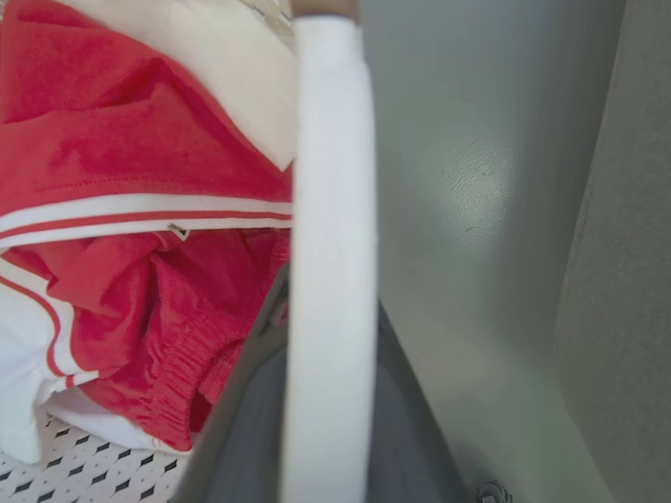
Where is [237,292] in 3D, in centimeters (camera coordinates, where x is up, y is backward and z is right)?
(-1.5, -15.8, -3.7)

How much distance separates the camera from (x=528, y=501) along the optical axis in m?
0.392

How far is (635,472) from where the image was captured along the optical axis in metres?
0.163

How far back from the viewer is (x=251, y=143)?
5.72 inches

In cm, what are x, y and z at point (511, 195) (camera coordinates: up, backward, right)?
(4.6, -35.8, 14.6)

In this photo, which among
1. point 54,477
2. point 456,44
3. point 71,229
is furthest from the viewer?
point 456,44

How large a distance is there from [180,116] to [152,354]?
0.286 ft

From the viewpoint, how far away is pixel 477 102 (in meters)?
0.351

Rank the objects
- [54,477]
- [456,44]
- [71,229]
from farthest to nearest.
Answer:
[456,44], [54,477], [71,229]

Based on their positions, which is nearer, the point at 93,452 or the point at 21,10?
the point at 21,10

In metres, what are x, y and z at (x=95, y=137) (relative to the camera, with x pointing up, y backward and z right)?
(0.037, -0.130, -0.078)

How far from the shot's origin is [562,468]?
1.251 feet

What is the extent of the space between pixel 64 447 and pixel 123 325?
0.077 metres

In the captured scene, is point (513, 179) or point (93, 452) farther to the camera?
point (513, 179)

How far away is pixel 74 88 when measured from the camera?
135 mm

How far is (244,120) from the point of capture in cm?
14.1

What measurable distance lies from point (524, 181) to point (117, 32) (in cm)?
31.7

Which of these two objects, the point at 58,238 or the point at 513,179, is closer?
the point at 58,238

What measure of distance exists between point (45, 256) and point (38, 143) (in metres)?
0.043

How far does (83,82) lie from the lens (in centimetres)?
13.5

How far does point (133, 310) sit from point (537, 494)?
40.1 centimetres

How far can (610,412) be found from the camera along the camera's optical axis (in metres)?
0.184

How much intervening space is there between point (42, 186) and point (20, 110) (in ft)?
0.102
